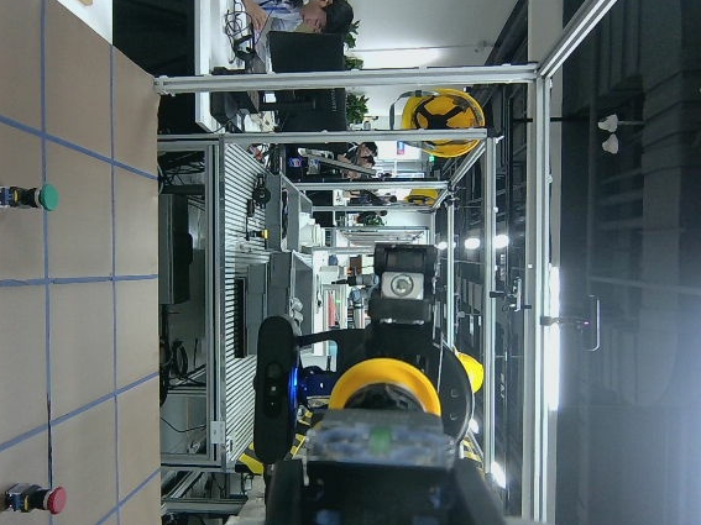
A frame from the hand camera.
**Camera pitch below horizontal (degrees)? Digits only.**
3

